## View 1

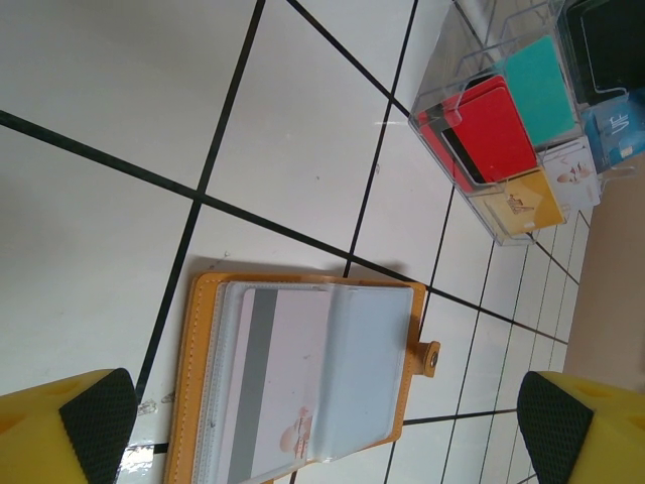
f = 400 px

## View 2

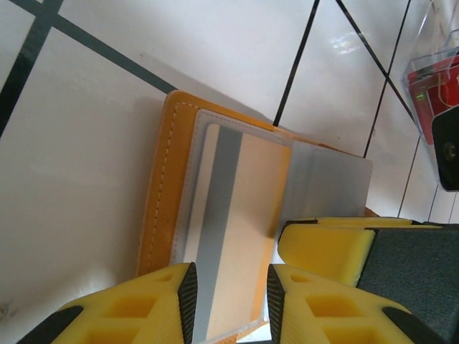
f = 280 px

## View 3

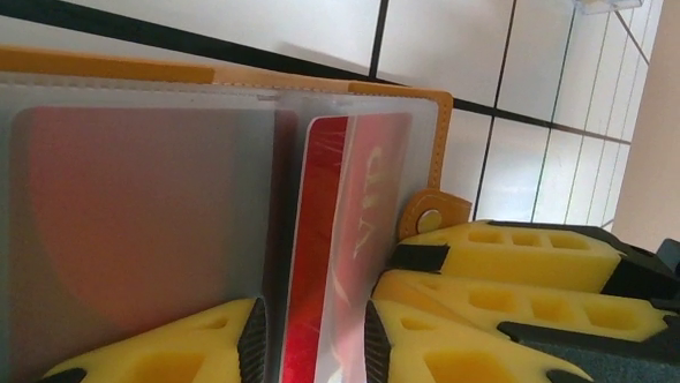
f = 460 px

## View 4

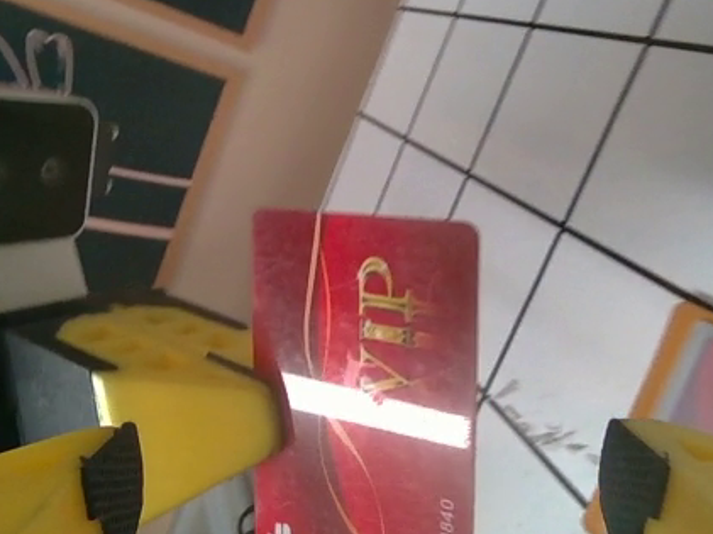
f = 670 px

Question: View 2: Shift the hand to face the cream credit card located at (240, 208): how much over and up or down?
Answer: right by 0.4cm, up by 0.7cm

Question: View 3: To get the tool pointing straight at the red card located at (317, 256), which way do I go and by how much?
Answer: right by 0.0cm, up by 0.7cm

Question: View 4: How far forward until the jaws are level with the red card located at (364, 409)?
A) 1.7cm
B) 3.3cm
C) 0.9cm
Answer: B) 3.3cm

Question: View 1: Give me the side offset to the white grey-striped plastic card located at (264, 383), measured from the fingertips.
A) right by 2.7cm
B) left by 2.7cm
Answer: B) left by 2.7cm

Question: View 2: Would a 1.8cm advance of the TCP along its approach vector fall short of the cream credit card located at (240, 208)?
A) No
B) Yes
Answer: B) Yes

